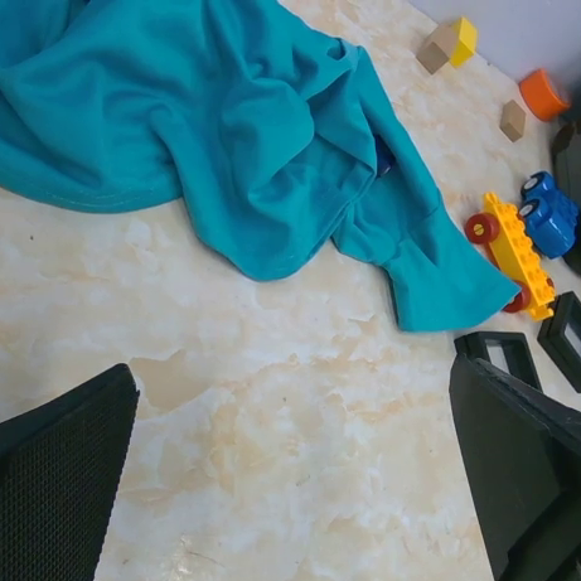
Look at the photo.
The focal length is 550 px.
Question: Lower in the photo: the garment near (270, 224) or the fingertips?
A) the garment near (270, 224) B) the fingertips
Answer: B

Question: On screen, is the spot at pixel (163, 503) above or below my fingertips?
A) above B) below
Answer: B

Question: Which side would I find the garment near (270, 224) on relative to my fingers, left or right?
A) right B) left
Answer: B

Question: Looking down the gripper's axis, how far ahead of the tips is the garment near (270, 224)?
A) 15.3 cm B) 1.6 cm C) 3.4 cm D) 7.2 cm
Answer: A

